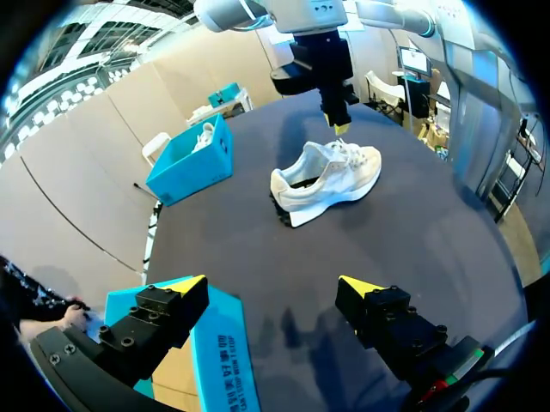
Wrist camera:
How far does the point at (302, 253) lie from the point of view of this shot? Measure in meters. Answer in a sentence. The range from the camera to the point at (302, 253) is 0.348 meters.
Need the camera-distance difference: the point at (215, 103) minus the point at (319, 120). Measure in meters. Answer in a sentence. The depth gap between the point at (319, 120) and the farther point at (215, 103) is 1.080 meters.
I'd like the distance from the camera to the point at (330, 139). Measure in meters. Answer in a sentence. The image puts the point at (330, 139) at a depth of 0.555 meters.
